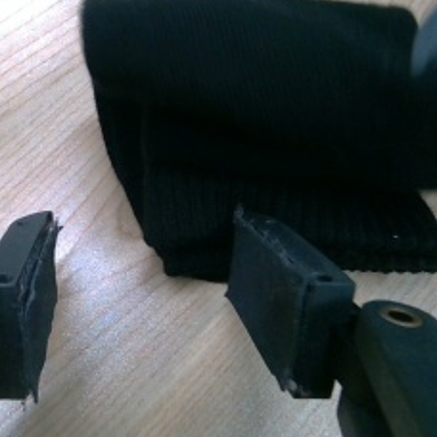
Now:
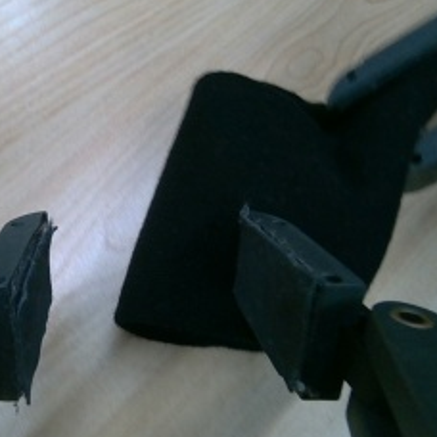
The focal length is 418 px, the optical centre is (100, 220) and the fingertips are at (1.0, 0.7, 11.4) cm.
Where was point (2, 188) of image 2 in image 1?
out of view
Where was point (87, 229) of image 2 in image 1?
[95, 212]
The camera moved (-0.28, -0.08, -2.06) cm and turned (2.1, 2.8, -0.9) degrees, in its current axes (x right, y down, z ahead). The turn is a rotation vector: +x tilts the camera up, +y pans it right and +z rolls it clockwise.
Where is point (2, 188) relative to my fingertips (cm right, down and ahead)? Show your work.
Same point in image 1: out of view, so can't triangulate
Depth by eye ≈ 15.1 cm
Right of the camera = (x − centre x) × depth / focal length = (2 − 100) × 15.1 / 418 = -3.5 cm
Down from the camera = (y − centre y) × depth / focal length = (188 − 220) × 15.1 / 418 = -1.2 cm
Offset = (right, down, depth) − fingertips = (-3.5, -1.2, 15.1) − (1.0, 0.7, 11.4) = (-4.5, -1.9, 3.7) cm
Between the fingers? no
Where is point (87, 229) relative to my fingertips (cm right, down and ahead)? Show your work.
Same point in image 1: (95, 212)
Lens distortion: small
Without the rotation = (95, 212) rotated by (-2.1, -2.8, 0.9) degrees = (75, 227)
Shift in x = 75 − 87 = -12 px
Pixels from centre = 75 − 100 = -25 px
Depth = (focal length × move right − pixels from centre × move ahead) / shift = (418 × (-0.28) − (-25) × (-2.06)) / (-12) = (-117.04 − 51.5) / (-12) = -168.54 / (-12) = 14.0 cm
Right of the camera = (x − centre x) × depth / focal length = (87 − 100) × 14.0 / 418 = -0.4 cm
Down from the camera = (y − centre y) × depth / focal length = (229 − 220) × 14.0 / 418 = 0.3 cm
Offset = (right, down, depth) − fingertips = (-0.4, 0.3, 14.0) − (1.0, 0.7, 11.4) = (-1.4, -0.4, 2.6) cm
Between the fingers? no
